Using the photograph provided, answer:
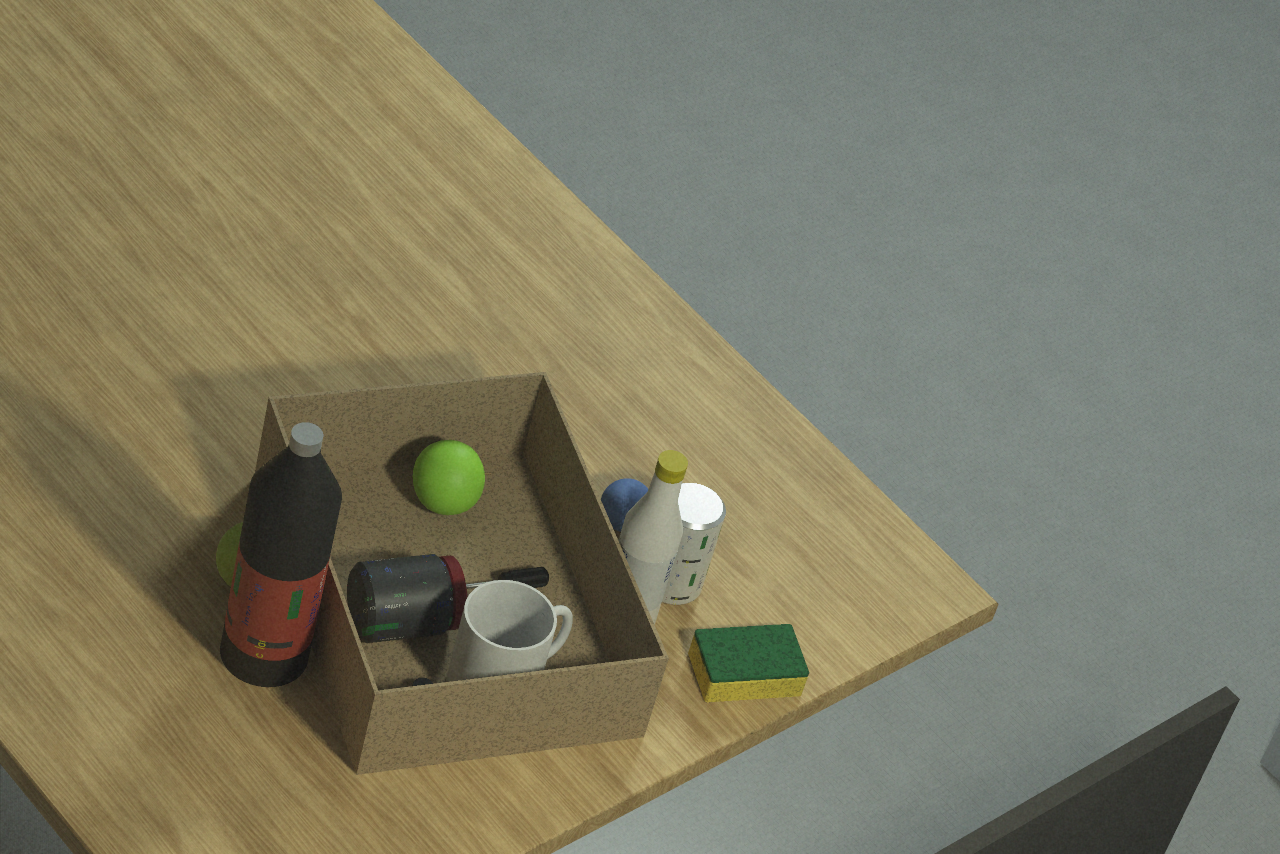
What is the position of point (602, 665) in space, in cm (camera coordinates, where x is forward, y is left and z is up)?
(345.4, 3.6, -23.1)

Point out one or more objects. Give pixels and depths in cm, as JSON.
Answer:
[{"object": "bottle", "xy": [655, 530], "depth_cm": 354.8}]

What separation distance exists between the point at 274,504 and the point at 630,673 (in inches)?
15.57

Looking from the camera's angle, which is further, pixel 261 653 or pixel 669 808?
pixel 669 808

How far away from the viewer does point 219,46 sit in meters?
4.19

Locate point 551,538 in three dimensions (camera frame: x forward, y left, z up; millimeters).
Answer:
(3725, 92, -116)

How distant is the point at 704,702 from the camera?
361.0cm

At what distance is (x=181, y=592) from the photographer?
3.57m

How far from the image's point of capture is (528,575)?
3653mm

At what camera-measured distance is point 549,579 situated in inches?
144.99

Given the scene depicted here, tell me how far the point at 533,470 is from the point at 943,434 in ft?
4.81

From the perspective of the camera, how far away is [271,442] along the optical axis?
3.63 meters

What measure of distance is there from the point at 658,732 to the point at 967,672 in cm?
131.4

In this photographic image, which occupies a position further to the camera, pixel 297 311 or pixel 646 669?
pixel 297 311

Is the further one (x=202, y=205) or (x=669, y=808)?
(x=669, y=808)

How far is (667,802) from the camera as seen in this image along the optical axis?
4.54 metres

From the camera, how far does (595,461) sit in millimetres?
3824

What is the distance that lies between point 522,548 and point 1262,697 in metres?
1.55
